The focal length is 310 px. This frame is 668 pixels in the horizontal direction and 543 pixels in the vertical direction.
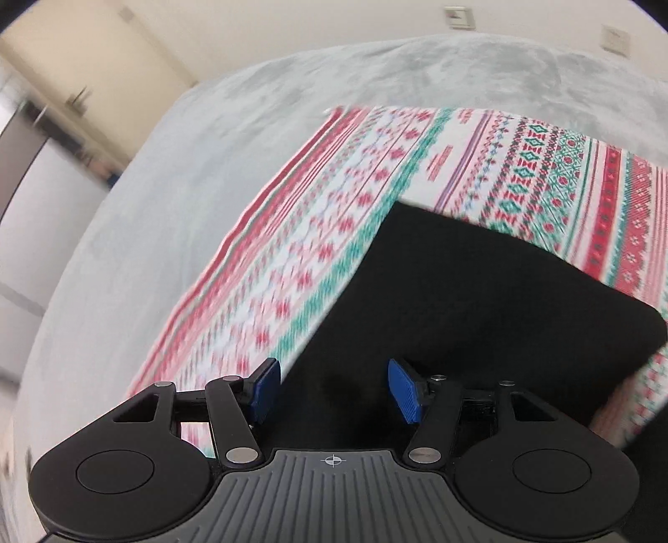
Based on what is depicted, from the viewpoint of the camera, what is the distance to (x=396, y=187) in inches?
9.06

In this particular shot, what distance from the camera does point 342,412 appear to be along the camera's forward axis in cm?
15.6

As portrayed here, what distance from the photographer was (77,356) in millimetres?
431

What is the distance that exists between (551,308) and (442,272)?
0.069 meters

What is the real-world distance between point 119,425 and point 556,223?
227mm

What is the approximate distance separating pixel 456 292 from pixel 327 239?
110 mm

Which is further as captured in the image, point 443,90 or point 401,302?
point 443,90

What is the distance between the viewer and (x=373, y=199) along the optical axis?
236 mm

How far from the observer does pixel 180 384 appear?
25.2 cm

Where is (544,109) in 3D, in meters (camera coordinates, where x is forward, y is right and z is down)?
(0.190, 0.174, -0.153)

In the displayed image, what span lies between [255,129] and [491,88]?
325 millimetres

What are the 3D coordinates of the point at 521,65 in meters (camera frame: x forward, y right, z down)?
(0.214, 0.184, -0.226)

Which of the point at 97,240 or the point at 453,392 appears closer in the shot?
the point at 453,392

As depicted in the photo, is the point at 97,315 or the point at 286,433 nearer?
the point at 286,433

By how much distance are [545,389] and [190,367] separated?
26.6 centimetres

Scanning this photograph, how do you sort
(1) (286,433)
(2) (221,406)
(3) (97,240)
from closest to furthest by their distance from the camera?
(2) (221,406) < (1) (286,433) < (3) (97,240)

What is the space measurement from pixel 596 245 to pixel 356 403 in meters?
0.169

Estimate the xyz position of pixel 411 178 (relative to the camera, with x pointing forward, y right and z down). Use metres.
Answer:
(0.227, 0.056, -0.087)

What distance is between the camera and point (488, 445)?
0.188ft

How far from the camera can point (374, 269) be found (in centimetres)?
20.6

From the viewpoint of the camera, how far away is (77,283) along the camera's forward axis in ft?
2.031

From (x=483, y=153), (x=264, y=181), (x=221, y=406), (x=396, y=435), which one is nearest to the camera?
(x=221, y=406)

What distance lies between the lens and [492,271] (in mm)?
166
